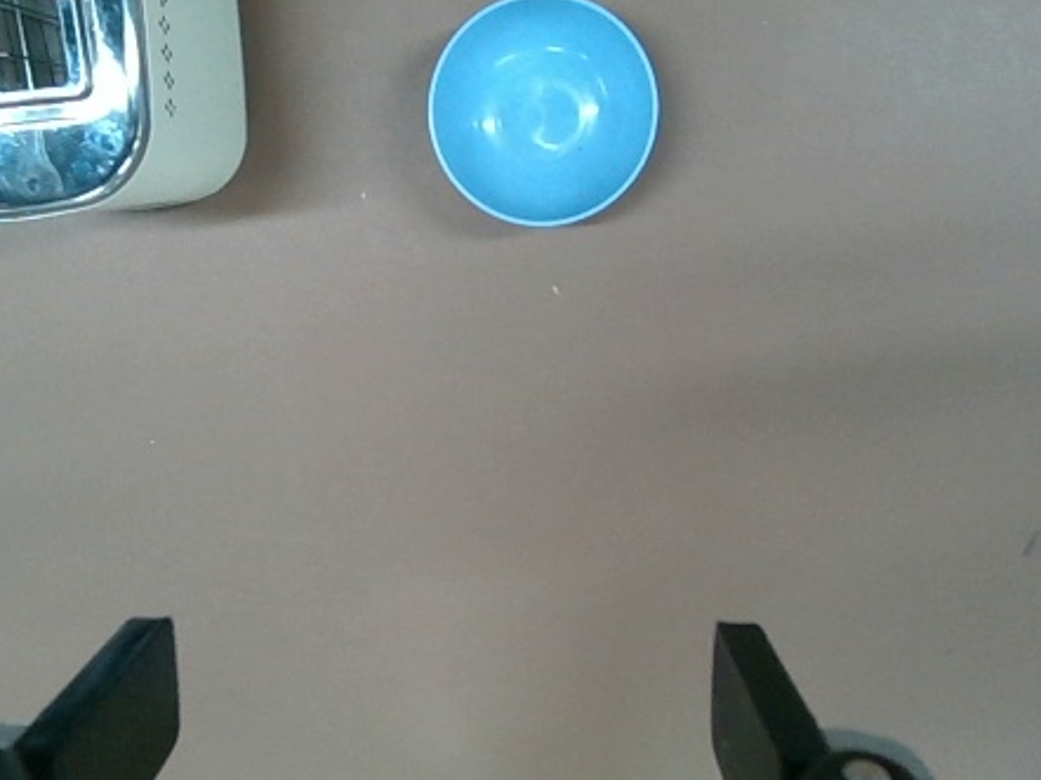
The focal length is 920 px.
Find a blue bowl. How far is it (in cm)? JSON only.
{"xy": [545, 86], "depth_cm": 56.4}
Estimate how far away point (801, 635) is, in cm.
63.5
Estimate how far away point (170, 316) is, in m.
0.616
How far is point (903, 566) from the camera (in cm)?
62.5
